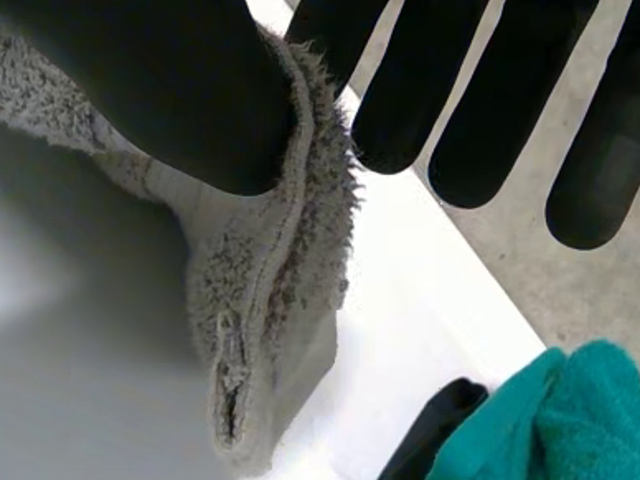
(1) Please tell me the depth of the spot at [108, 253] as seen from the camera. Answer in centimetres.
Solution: 26.2
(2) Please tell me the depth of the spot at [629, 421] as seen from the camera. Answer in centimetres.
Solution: 30.4
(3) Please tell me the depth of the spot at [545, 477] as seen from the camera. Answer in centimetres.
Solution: 26.1
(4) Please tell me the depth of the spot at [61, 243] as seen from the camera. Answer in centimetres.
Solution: 24.9
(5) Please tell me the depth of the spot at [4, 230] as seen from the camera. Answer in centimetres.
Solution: 23.5
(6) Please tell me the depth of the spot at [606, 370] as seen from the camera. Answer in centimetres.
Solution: 33.2
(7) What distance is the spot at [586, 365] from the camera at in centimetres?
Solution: 33.7
